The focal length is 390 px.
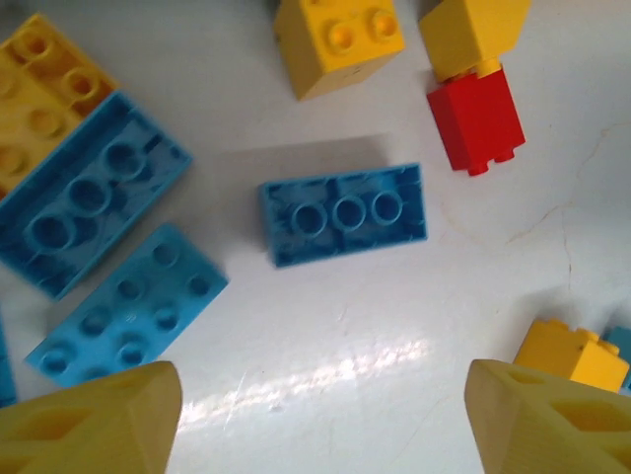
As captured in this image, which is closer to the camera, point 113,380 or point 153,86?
point 113,380

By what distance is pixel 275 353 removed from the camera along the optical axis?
0.168 m

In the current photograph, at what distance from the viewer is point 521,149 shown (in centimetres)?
19.5

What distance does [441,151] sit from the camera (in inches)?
7.20

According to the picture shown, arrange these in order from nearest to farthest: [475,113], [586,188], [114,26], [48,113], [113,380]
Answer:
[113,380]
[48,113]
[114,26]
[475,113]
[586,188]

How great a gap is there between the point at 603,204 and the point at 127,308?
24.3 cm

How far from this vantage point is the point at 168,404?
89mm

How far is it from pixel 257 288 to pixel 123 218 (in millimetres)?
59

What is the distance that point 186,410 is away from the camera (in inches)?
6.28

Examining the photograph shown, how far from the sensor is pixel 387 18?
0.415ft

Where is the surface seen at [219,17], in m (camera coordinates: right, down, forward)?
(-0.038, -0.086, 0.151)

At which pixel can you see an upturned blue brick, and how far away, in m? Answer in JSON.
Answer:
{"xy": [344, 213], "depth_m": 0.156}

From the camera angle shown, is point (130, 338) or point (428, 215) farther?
point (428, 215)

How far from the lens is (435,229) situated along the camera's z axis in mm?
185

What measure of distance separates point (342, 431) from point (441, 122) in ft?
0.491

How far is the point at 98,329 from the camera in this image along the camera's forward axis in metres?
0.130

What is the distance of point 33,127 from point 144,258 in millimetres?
52

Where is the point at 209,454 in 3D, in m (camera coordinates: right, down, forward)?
(-0.045, 0.093, 0.164)
